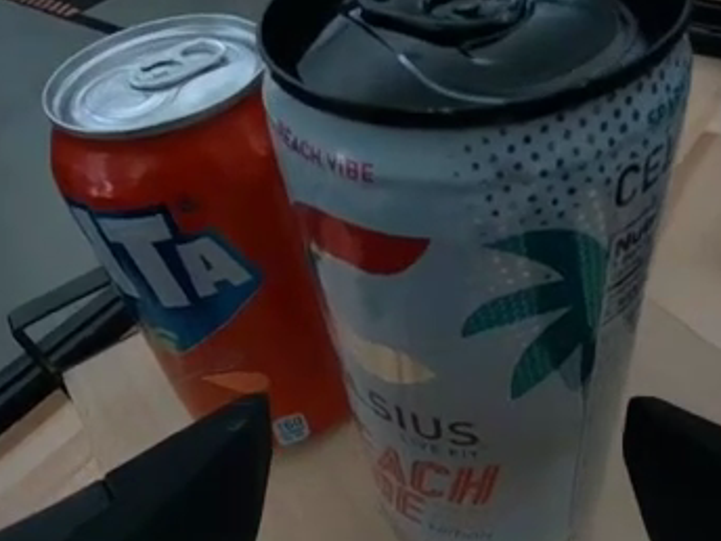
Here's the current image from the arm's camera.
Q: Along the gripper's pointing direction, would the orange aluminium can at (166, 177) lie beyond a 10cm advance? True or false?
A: false
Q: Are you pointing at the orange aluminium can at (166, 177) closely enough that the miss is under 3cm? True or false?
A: false
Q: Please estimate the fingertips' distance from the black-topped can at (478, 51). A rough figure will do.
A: 6cm
